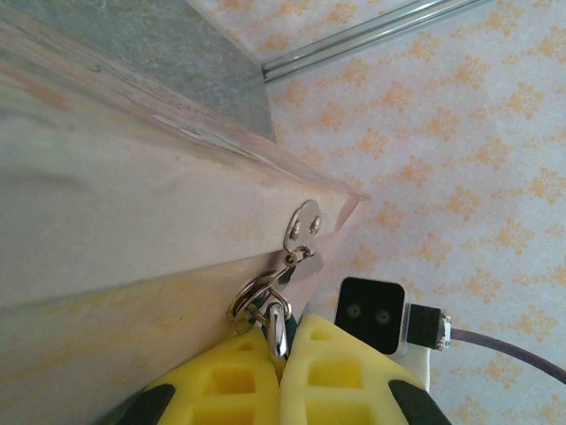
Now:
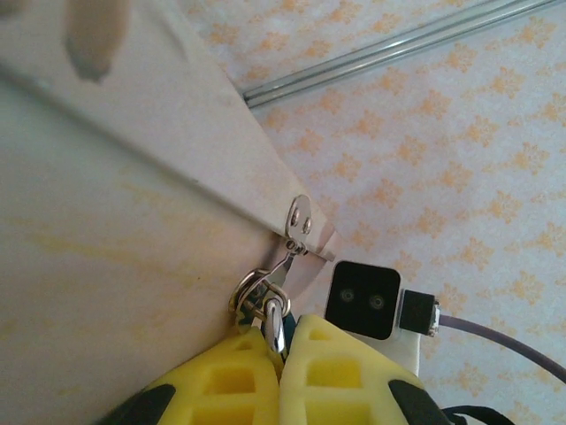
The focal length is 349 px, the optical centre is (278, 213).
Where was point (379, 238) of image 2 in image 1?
[406, 219]
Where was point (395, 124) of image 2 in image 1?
[426, 95]
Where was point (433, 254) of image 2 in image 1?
[465, 237]
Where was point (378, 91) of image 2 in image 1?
[408, 59]
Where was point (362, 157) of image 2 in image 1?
[388, 132]
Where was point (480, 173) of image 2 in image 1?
[521, 149]
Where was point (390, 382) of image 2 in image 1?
on the gripper
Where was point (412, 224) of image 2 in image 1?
[442, 204]
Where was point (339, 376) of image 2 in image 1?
moved
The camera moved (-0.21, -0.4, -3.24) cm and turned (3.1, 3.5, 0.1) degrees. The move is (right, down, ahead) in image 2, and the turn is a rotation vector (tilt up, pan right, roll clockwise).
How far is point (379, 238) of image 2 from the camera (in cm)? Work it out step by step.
Same point in image 1: (406, 219)
Lens distortion: small
With the camera's turn undone = (406, 219) rotated by (-3.1, -3.5, -0.1) degrees = (383, 237)
Disparity in x = 383 - 379 = 4 px, too small to triangulate
Depth by eye: about 67.3 cm
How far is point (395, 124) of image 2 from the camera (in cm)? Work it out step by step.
Same point in image 1: (426, 95)
Lens distortion: small
With the camera's turn undone = (426, 95) rotated by (-3.1, -3.5, -0.1) degrees = (399, 118)
Disparity in y = 118 - 124 = -6 px, too small to triangulate
Depth by eye: about 67.4 cm
